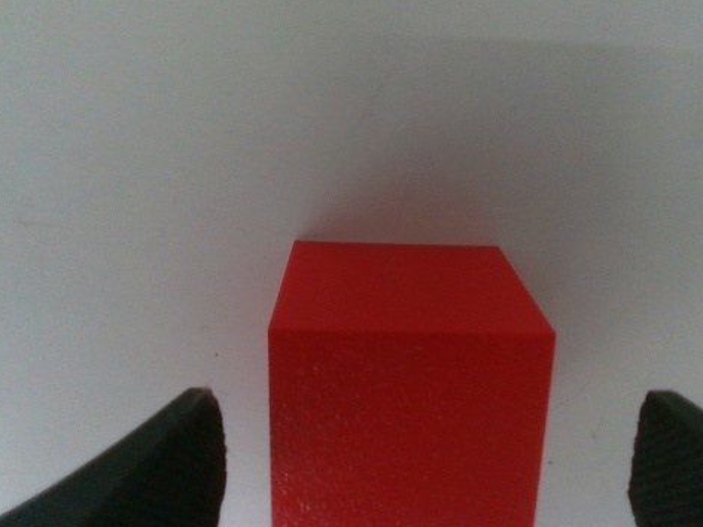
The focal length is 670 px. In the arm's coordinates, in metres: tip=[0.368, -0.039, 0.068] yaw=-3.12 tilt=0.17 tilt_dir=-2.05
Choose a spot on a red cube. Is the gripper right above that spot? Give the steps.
Red cube: at (410, 393)
Spot straight below the gripper: (426, 444)
Offset right in the image ≈ -0.004 m
Offset up in the image ≈ 0.012 m
Image right, in the arm's axes = (cos(yaw), sin(yaw)) = (cos(-3.12), sin(-3.12)) = (-1.000, -0.022)
Image up, in the arm's axes = (-sin(yaw), cos(yaw)) = (0.022, -1.000)
Move = offset right × image right + offset up × image up = -0.004 × (-1.000, -0.022) + 0.012 × (0.022, -1.000) = (0.004, -0.012) m
Target = tip + move = (0.368, -0.039) + (0.004, -0.012) = (0.372, -0.051) m
Distance to move = √(0.004² + (-0.012)²) = 0.013 m
Lined up (within 0.02 m)? 0.013 < 0.02, so yes
